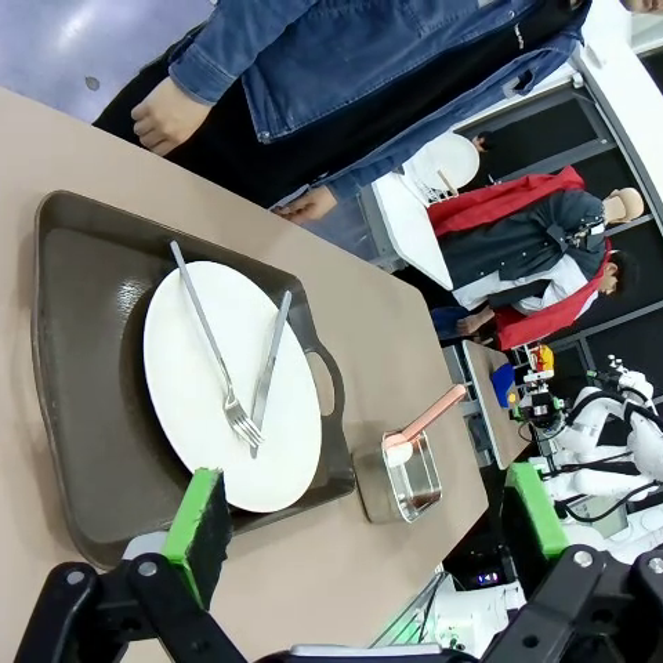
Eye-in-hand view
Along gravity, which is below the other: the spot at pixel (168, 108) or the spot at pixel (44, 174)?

The spot at pixel (44, 174)

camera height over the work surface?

13 inches

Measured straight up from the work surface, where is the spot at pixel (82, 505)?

0 inches

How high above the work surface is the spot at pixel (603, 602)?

12 inches

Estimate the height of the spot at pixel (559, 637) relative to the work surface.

12 inches

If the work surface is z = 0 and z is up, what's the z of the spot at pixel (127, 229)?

1 inch

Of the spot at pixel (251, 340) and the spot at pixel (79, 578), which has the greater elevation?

The spot at pixel (79, 578)

